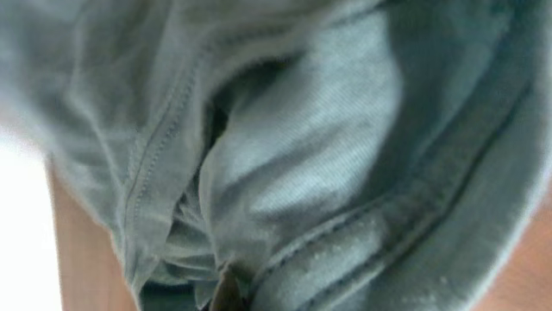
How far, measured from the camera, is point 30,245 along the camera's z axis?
395 millimetres

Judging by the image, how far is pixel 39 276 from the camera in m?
0.439

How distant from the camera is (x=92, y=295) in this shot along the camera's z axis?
1.497ft

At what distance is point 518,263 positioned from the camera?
196 mm

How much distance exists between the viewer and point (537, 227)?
7.18 inches

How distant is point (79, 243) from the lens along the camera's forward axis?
0.399 m

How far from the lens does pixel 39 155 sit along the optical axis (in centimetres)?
33.8

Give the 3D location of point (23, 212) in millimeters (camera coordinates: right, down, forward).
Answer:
(-323, 75, 358)

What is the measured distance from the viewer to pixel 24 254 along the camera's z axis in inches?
15.46

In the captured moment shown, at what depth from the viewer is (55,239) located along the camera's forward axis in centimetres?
41.8

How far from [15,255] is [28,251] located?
0.016 meters

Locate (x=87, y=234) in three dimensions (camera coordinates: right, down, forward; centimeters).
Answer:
(-25.6, 11.0, 38.2)

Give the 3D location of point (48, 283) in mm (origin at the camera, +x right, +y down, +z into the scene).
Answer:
(-380, 218, 469)
